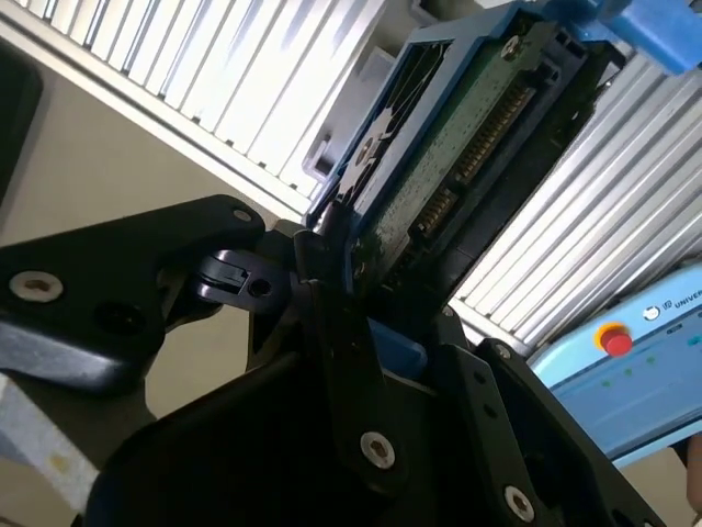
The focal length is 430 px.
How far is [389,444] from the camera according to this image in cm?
6.6

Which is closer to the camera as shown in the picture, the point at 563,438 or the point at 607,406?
the point at 563,438

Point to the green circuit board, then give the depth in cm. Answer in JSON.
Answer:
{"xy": [466, 109], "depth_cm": 11.0}

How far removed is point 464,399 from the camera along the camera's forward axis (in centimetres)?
8.4

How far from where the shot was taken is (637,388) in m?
0.521

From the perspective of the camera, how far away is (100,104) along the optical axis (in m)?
1.237

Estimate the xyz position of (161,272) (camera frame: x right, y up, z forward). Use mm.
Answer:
(-36, -1, 82)

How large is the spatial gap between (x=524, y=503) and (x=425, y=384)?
0.125ft

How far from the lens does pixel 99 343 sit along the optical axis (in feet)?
0.200

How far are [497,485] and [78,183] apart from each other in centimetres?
156.5

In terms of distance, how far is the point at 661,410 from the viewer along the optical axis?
0.531m

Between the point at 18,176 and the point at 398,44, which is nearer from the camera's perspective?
the point at 398,44

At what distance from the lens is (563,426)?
0.309ft

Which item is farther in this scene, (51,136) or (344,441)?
(51,136)

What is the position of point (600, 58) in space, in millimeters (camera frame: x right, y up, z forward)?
(53, 45, 92)

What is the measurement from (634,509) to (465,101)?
0.318 feet

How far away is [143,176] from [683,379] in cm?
137.3

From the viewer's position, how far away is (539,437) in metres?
0.095
